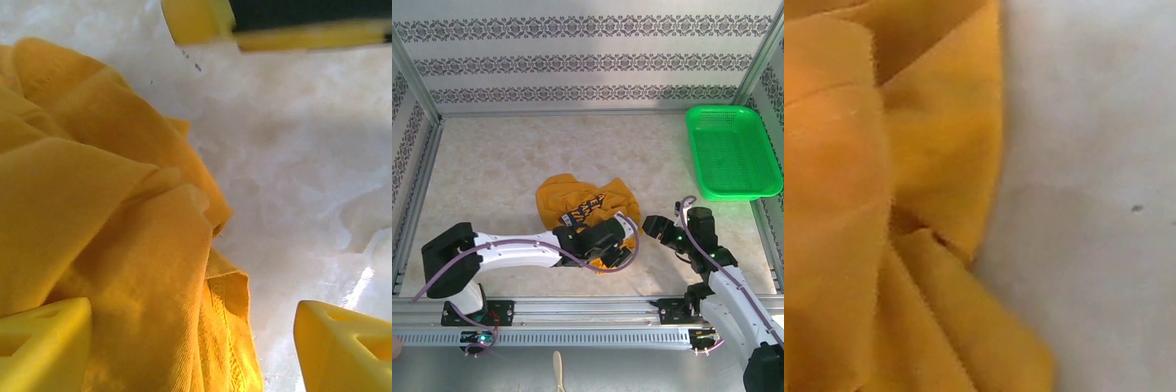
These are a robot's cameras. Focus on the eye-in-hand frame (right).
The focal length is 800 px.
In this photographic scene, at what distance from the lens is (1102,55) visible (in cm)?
17.2

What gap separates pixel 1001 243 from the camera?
0.582ft

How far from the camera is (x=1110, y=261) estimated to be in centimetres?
16.4

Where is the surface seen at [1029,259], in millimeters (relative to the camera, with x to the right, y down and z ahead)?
(10, 14, 173)

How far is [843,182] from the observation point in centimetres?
14.3

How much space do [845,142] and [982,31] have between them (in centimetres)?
5.0

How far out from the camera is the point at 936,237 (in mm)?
174

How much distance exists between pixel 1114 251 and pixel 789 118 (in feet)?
0.225

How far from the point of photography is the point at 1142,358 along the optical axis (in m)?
0.157

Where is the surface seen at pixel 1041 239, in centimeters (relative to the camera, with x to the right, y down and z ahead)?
(1.2, 0.9, 17.3)

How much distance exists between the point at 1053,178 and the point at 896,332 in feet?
0.154

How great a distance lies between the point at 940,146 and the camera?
6.88 inches

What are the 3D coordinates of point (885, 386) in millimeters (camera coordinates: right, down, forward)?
(-18, 37, 153)

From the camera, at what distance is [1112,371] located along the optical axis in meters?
0.160

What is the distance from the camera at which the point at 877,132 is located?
14.6 cm

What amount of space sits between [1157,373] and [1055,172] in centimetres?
4.5
